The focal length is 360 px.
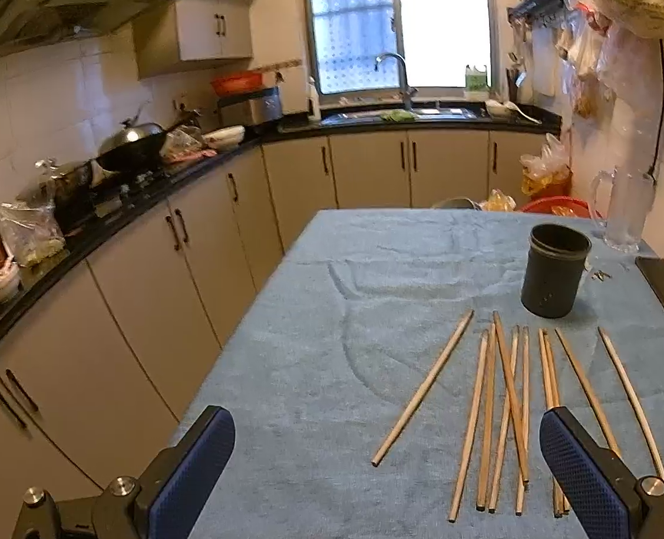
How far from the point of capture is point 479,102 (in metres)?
1.838

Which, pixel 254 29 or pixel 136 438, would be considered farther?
pixel 254 29

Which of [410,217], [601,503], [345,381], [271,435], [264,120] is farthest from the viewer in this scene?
[264,120]

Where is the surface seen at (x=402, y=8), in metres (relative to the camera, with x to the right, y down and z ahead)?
(0.349, -1.607, 1.752)

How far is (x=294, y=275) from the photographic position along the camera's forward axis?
56.9 centimetres

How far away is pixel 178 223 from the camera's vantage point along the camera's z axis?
119.1 cm

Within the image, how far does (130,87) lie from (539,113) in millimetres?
2064

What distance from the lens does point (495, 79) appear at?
176.7cm

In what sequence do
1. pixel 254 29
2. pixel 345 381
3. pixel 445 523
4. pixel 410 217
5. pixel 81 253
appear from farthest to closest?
pixel 254 29, pixel 81 253, pixel 410 217, pixel 345 381, pixel 445 523

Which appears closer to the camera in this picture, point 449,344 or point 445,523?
point 445,523

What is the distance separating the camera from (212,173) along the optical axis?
137.8cm

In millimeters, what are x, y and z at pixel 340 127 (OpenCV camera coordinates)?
(22, -667, 1606)

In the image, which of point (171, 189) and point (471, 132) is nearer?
point (171, 189)

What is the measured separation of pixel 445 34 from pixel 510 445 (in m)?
2.242

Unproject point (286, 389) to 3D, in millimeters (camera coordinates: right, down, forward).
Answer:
(-50, 125, 365)

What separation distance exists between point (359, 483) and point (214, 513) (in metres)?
0.130

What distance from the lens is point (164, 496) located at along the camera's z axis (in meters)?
0.067

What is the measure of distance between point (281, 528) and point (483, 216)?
2.124 feet

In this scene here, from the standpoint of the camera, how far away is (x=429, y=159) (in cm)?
157.2

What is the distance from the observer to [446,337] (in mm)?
398

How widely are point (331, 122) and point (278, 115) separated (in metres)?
0.279

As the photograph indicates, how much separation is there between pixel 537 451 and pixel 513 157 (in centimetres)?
151.2

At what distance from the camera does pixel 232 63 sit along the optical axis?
200.7 centimetres
